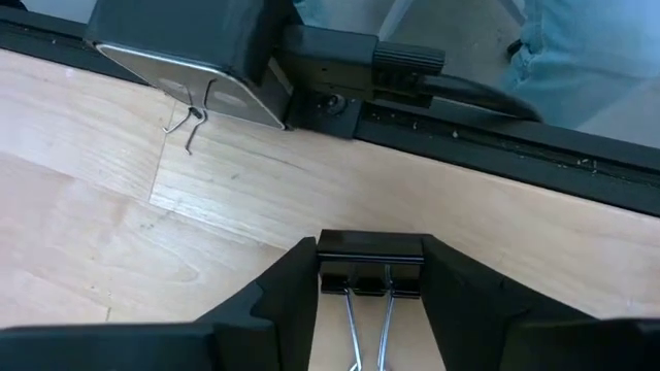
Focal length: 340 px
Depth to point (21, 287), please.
approx. 0.140 m
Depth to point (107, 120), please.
approx. 0.133 m
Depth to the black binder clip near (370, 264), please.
approx. 0.097 m
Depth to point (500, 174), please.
approx. 0.103 m
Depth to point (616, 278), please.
approx. 0.095 m
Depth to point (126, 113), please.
approx. 0.132 m
